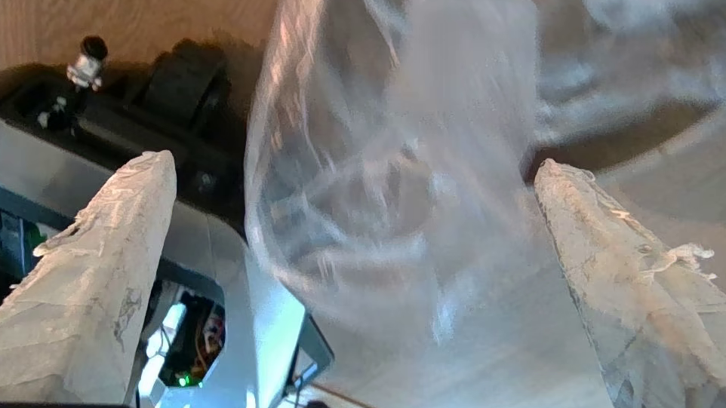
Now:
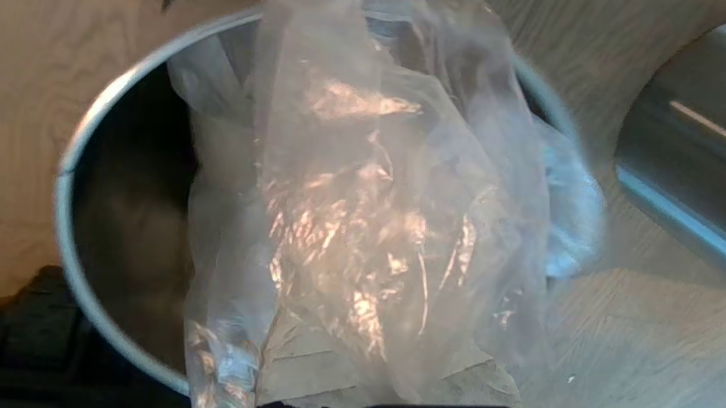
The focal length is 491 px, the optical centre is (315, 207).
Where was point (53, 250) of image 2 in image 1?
[196, 28]
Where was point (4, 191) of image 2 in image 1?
out of view
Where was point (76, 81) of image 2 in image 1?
out of view
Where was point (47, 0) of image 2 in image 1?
out of view
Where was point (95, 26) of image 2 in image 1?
out of view
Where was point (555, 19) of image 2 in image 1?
out of view
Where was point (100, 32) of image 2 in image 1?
out of view
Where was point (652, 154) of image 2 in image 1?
out of view
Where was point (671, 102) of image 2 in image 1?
out of view
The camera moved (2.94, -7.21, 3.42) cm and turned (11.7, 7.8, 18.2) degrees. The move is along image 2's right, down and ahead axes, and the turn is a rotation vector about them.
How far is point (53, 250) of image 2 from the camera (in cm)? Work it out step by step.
In image 1: (196, 28)
Lens distortion: small
With the camera's turn undone = (196, 28) rotated by (-11.7, -7.8, -18.2) degrees = (95, 184)
Disparity in y = 184 − 250 = -66 px
Pixels from centre = 184 − 207 = -23 px
Depth = (focal length × move down − pixels from centre × move ahead) / disparity = (491 × (-7.21) − (-23) × 3.42) / (-66) = (-3540.11 − (-78.66)) / (-66) = -3461.45 / (-66) = 52.4 cm
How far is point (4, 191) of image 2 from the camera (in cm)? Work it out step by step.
In image 1: out of view, so can't triangulate
Depth by eye ≈ 48.2 cm
